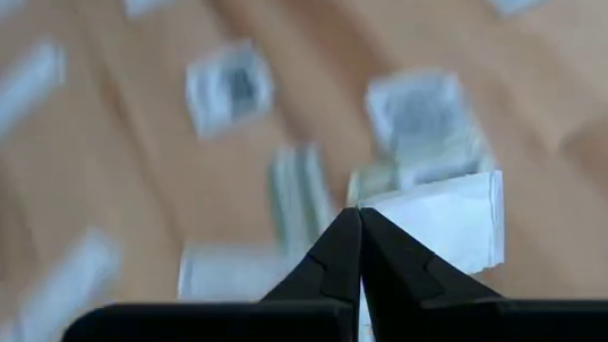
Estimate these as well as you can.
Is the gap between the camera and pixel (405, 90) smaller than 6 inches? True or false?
False.

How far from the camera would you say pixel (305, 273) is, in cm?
Maybe 6.7 centimeters.

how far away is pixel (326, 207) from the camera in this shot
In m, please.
Approximately 0.222 meters.

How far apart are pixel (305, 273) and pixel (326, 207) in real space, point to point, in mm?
Around 156 millimeters.

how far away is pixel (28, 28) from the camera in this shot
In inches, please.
The camera is 12.4 inches from pixel (28, 28).

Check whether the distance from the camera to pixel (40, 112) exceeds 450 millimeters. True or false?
False.

